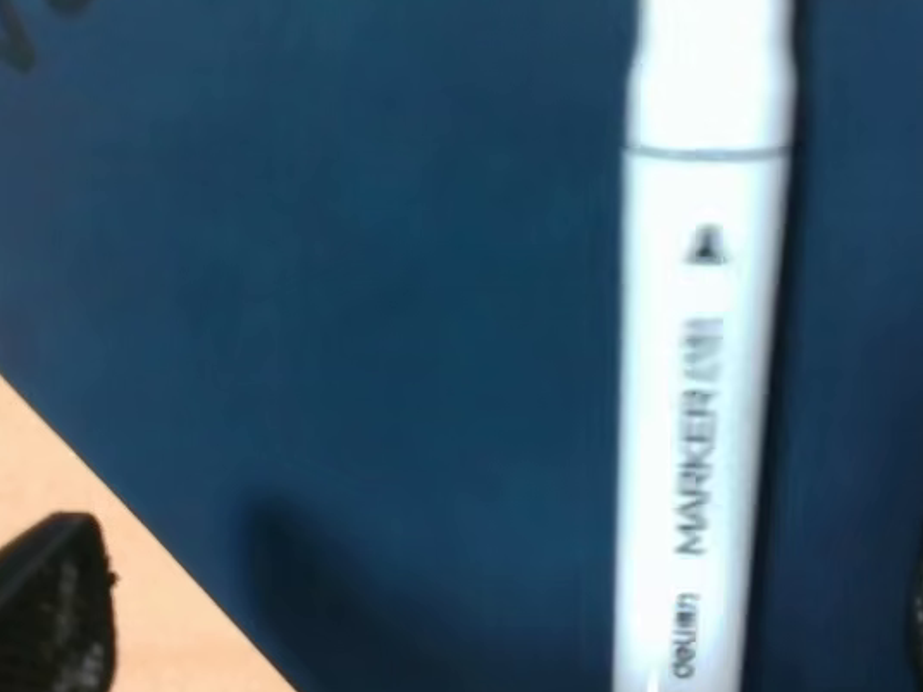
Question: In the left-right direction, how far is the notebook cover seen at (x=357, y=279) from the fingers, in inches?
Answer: 0.8 in to the left

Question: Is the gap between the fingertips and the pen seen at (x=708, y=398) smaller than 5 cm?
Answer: yes

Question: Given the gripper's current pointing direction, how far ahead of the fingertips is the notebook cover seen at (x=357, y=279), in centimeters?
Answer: approx. 2.9 cm

